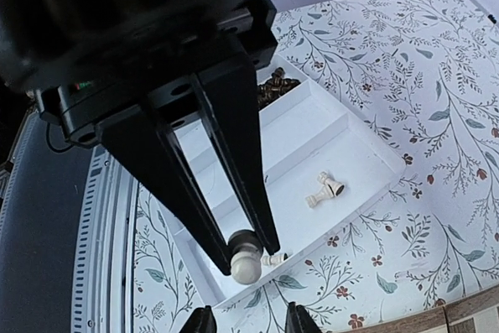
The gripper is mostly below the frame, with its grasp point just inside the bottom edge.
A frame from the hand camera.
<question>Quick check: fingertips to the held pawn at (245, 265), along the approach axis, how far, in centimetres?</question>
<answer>1.7 cm</answer>
